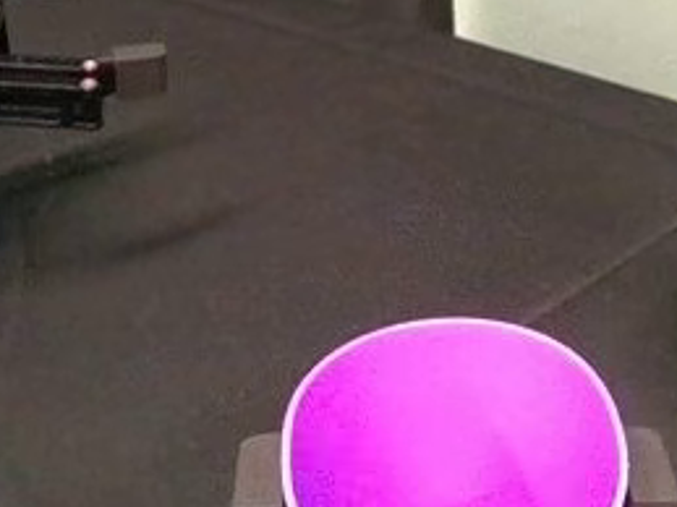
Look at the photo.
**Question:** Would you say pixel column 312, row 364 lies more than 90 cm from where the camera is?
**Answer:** no

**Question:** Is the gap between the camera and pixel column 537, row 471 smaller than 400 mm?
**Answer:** yes

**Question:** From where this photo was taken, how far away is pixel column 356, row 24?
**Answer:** around 66.1 cm

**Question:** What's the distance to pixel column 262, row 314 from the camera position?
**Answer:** around 38.6 cm

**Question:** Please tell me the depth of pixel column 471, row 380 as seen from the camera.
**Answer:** around 17.0 cm

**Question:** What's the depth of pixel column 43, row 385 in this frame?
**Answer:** around 36.2 cm

